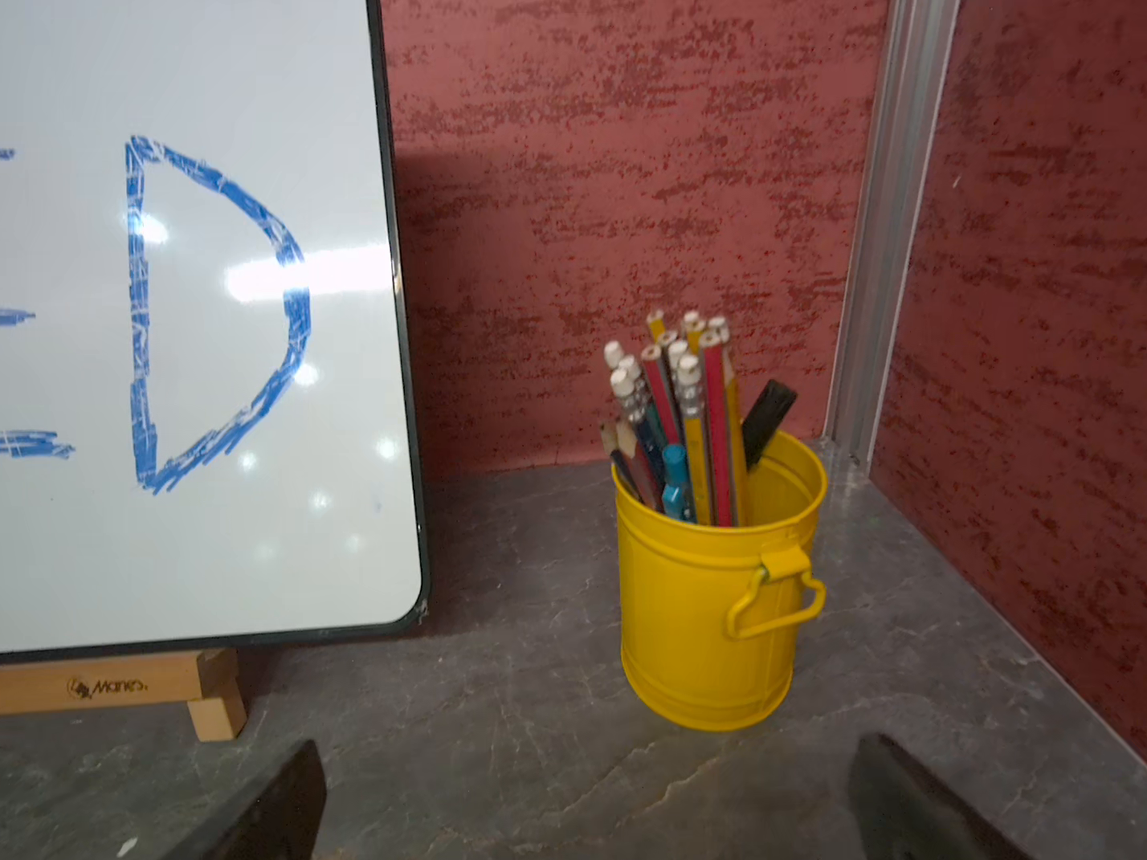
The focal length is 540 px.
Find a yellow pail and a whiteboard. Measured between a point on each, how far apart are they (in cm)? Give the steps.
Yellow pail: at (716, 587), depth ≈ 22.0 cm
Whiteboard: at (121, 460), depth ≈ 26.0 cm
Difference across the image ≈ 28.0 cm
Depth difference = 26.0 - 22.0 = 4.0 cm
Straight-line distance = √(difference across the image² + depth difference²) = √(28.0² + 4.0²) = 28.3 cm
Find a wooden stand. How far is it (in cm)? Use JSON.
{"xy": [95, 687], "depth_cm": 24.7}
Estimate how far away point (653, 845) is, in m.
0.224
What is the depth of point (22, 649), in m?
0.267
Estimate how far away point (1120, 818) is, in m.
0.219
